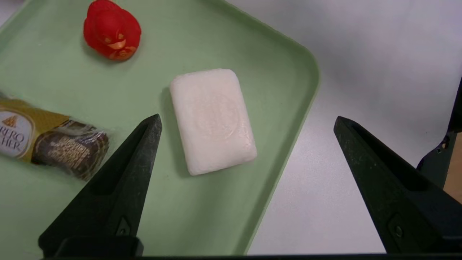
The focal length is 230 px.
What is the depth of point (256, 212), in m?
0.209
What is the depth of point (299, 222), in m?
0.214
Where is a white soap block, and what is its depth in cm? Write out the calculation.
Location: (213, 121)
Edges: (201, 71), (224, 168)
Apparent size = sqrt((224 - 201)^2 + (168 - 71)^2) = 100 px
Real size: about 8.3 cm
Depth = focal length * real size / apparent size = 230 * 8.3 / 100 = 19.1 cm
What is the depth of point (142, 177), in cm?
9.3
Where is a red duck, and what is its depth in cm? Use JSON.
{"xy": [111, 31], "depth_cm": 17.7}
